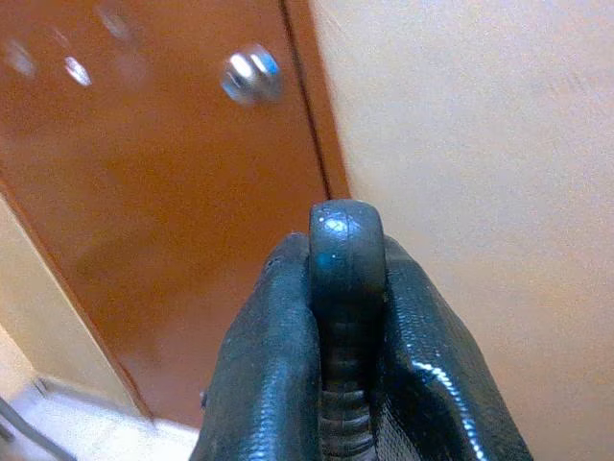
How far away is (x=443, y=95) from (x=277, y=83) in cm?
19.3

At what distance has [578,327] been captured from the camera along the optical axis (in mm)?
479

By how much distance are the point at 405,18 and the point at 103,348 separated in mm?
1079

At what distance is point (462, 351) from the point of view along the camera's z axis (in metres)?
0.061

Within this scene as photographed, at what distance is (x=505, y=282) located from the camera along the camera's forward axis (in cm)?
49.2

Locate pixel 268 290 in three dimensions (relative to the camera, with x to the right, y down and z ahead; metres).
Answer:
(-0.007, 0.011, 0.068)

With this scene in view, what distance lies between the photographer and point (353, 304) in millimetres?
68

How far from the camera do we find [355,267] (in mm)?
67

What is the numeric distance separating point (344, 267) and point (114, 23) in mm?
619

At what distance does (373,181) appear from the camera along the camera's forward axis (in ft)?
1.659

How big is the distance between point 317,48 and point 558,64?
0.238 meters

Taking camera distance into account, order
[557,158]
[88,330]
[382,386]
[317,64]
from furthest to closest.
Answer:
[88,330], [317,64], [557,158], [382,386]

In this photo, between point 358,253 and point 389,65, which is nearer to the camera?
point 358,253

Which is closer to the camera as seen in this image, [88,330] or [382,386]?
[382,386]

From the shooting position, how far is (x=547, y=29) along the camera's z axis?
344 mm

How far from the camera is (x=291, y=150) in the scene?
20.58 inches

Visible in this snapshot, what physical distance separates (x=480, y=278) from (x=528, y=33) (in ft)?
0.935

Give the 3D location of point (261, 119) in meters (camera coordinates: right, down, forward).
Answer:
(-0.058, -0.140, 0.514)

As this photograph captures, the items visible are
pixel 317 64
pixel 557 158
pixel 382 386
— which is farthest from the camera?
pixel 317 64

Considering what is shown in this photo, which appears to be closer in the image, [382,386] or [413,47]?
[382,386]

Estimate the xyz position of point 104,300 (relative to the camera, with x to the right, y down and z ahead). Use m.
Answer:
(-0.487, 0.177, 0.947)

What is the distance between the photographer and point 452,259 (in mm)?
508

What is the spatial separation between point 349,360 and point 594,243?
0.463 metres
